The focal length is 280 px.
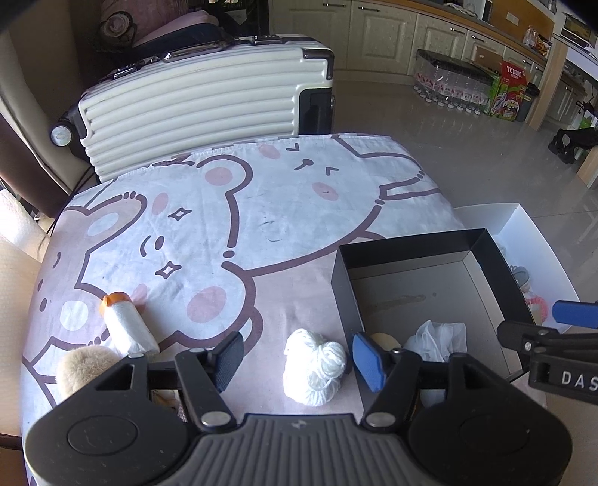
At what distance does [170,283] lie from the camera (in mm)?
319

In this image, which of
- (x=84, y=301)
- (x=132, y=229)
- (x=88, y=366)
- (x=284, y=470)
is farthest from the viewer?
(x=132, y=229)

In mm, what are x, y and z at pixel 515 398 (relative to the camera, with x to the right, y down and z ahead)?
(62, 36, 57)

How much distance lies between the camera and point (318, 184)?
1.370 feet

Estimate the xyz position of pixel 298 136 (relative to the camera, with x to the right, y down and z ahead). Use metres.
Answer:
(-0.002, -0.253, 0.470)

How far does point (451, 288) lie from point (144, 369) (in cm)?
34.2

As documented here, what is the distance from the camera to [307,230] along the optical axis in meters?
0.365

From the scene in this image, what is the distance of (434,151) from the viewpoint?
2.642ft

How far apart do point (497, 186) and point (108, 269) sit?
1.056m

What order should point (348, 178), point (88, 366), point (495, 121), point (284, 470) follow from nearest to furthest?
point (284, 470), point (88, 366), point (348, 178), point (495, 121)

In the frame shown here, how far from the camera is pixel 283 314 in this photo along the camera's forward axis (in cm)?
30.1

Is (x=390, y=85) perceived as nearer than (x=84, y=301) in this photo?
No

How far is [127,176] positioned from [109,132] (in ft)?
0.320

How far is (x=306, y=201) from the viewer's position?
39.6 centimetres

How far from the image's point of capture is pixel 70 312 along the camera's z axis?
0.298 meters

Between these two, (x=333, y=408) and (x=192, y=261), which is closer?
(x=333, y=408)

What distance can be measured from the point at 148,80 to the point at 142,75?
2.1 cm

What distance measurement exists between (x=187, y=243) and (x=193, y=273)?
5.0 centimetres

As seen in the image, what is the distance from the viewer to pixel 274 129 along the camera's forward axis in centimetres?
47.2

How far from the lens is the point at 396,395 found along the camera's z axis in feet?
0.229

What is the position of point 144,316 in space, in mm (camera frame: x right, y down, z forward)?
(-184, 50, 297)

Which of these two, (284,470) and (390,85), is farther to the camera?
(390,85)

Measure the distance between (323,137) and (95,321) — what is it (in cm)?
48.1
